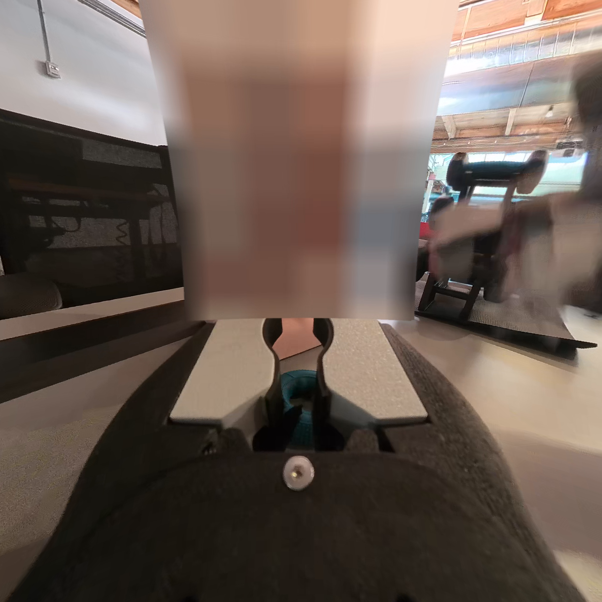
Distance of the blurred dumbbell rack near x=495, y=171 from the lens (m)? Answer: 0.451 m
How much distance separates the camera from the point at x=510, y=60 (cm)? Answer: 275.8 cm
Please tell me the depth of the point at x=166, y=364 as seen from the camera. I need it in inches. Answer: 3.1 in
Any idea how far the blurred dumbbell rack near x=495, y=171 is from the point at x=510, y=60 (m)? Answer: 3.848 m
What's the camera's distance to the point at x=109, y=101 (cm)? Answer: 338.2 cm
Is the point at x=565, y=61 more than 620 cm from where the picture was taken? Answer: No
